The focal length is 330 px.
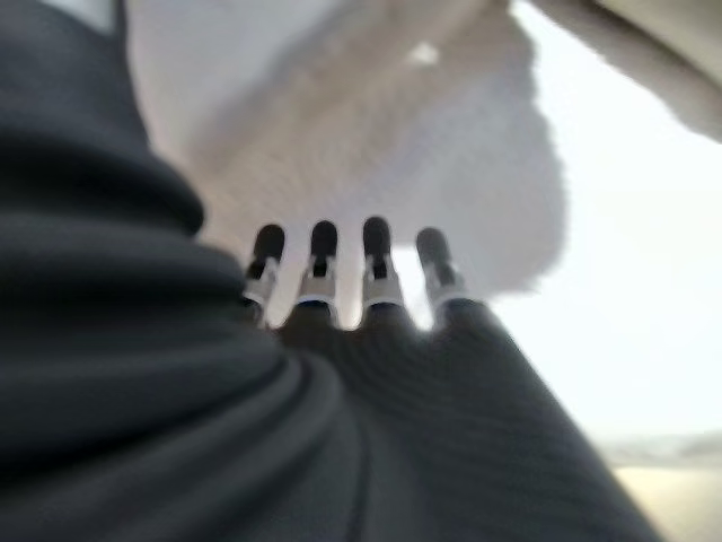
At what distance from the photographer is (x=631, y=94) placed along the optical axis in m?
0.197

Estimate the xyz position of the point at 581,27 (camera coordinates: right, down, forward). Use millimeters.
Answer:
(147, -145, 193)

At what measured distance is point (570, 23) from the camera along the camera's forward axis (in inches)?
7.60

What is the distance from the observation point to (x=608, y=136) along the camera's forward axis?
201 millimetres

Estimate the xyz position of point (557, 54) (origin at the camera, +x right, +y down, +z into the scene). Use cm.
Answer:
(13.5, -13.1, 19.7)

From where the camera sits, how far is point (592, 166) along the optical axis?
0.203 meters

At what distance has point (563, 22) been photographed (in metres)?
0.193

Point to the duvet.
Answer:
(371,148)

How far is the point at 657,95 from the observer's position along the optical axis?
19.6 cm

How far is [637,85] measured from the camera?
0.196 meters

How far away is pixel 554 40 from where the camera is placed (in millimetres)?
196
